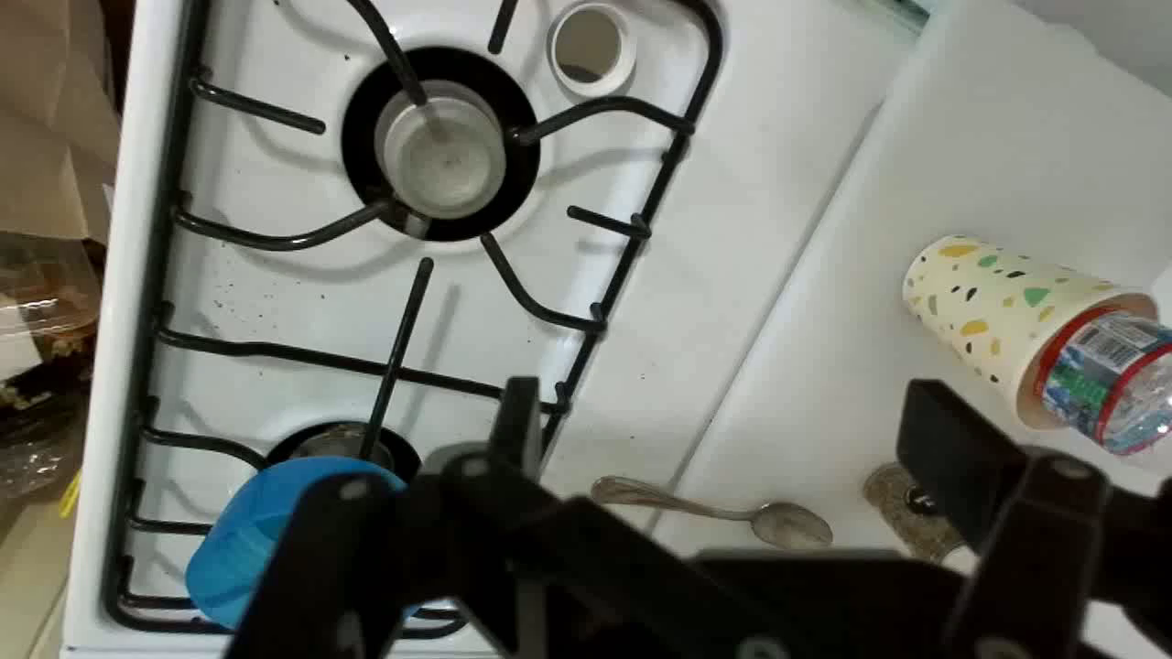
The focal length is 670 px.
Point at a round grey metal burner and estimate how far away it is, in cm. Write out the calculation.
Pixel: (437, 140)
Opposite edges: (384, 175), (499, 124)
Size in pixels = √((499 − 384)² + (175 − 124)²) = 126 px
Actual size ≈ 6.3 cm
Distance = focal length × actual size / size in pixels = 670 × 6.3 / 126 = 33.5 cm
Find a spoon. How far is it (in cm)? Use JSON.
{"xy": [783, 523], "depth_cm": 50.9}
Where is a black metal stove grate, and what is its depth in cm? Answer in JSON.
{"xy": [193, 85], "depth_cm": 29.6}
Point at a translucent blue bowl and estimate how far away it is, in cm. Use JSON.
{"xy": [230, 559], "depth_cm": 32.2}
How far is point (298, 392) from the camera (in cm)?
39.6
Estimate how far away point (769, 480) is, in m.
0.501
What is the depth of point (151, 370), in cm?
35.9
